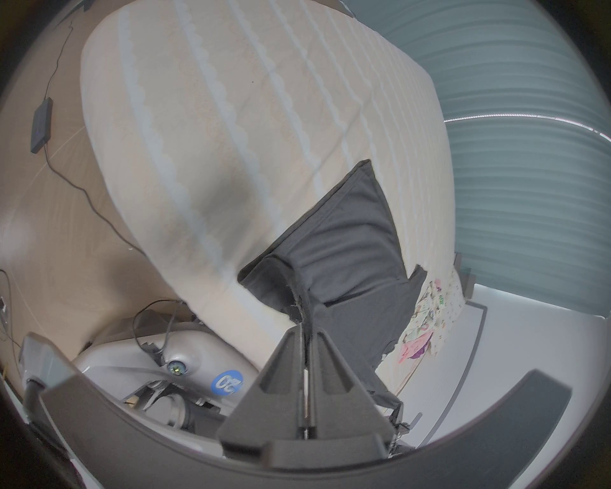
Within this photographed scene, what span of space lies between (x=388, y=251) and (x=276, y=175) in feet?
0.920

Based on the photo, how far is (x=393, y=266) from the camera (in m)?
0.362

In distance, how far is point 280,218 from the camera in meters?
0.187

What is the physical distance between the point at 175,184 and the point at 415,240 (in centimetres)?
55.6

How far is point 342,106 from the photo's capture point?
213mm

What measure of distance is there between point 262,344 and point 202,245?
155mm

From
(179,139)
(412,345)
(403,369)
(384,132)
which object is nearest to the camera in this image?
(179,139)

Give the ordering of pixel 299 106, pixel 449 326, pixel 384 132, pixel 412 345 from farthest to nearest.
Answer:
pixel 449 326 > pixel 412 345 > pixel 384 132 > pixel 299 106

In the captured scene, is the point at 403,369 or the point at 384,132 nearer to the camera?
the point at 384,132

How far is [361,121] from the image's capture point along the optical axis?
0.789 feet

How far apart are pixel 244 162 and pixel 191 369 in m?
0.455

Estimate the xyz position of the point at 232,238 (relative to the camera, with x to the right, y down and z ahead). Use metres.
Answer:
(-0.074, -0.006, 0.161)

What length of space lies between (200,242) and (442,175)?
0.966 metres

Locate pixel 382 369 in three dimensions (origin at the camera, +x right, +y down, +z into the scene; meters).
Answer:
(0.317, 0.508, 0.539)

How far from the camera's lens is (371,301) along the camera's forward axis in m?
0.333

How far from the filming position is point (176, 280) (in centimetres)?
14.7

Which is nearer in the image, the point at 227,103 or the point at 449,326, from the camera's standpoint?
the point at 227,103

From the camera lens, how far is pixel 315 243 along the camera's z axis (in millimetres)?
217

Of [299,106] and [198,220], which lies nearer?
[198,220]

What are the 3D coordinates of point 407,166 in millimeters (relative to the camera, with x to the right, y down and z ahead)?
(261, -199, 358)

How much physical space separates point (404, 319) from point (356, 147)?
22.58 inches

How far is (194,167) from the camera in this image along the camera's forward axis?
12.6 cm

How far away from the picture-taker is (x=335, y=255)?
241mm
